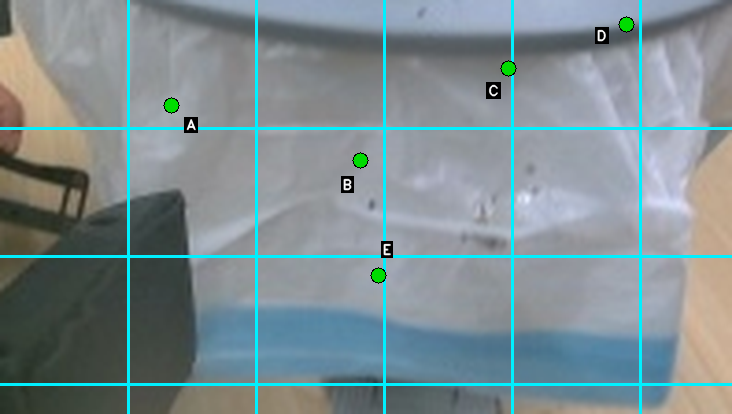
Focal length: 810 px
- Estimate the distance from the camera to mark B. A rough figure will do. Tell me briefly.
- Maybe 179 mm.
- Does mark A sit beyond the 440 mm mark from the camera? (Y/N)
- N
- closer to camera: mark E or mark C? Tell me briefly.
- Looks like mark C.
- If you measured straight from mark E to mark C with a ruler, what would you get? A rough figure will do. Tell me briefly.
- Close to 61 mm.
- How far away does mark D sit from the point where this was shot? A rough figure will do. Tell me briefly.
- Roughly 149 mm from the viewpoint.
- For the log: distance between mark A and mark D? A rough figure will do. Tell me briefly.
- Looks like 99 mm.
